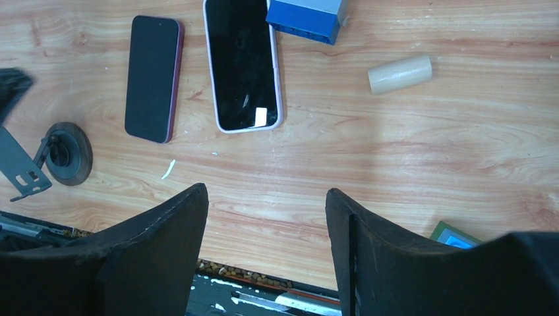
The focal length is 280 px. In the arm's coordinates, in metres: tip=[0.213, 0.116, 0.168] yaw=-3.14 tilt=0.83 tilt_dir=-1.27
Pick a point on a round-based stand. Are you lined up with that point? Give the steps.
Round-based stand: at (68, 160)
Going straight down, the gripper lands at: (317, 159)
Error right in the image ≈ -0.354 m
Error up in the image ≈ -0.010 m
Image right, in the arm's axes = (cos(yaw), sin(yaw)) = (cos(-3.14), sin(-3.14)) = (-1.000, -0.002)
Image up, in the arm's axes = (-sin(yaw), cos(yaw)) = (0.002, -1.000)
Move = error right × image right + error up × image up = -0.354 × (-1.000, -0.002) + (-0.010) × (0.002, -1.000) = (0.354, 0.011) m
Goal = tip + move = (0.213, 0.116) + (0.354, 0.011) = (0.567, 0.127) m
Distance to move = √(0.354² + 0.011²) = 0.354 m
Lined up (within 0.02 m)? 0.354 ≥ 0.02, so no
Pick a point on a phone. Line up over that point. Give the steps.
Phone: at (239, 33)
Going straight down, the gripper lands at: (317, 159)
Error right in the image ≈ -0.081 m
Error up in the image ≈ 0.132 m
Image right, in the arm's axes = (cos(yaw), sin(yaw)) = (cos(-3.14), sin(-3.14)) = (-1.000, -0.002)
Image up, in the arm's axes = (-sin(yaw), cos(yaw)) = (0.002, -1.000)
Move = error right × image right + error up × image up = -0.081 × (-1.000, -0.002) + 0.132 × (0.002, -1.000) = (0.081, -0.132) m
Goal = tip + move = (0.213, 0.116) + (0.081, -0.132) = (0.294, -0.016) m
Distance to move = √(0.081² + (-0.132)²) = 0.155 m
Already lined up (within 0.02 m)? 0.155 ≥ 0.02, so no
